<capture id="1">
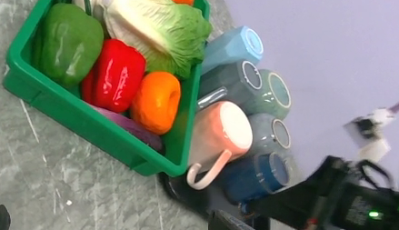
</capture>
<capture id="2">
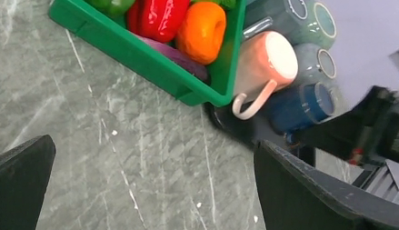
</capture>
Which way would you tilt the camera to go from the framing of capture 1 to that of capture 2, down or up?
down
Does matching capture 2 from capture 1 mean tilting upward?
no
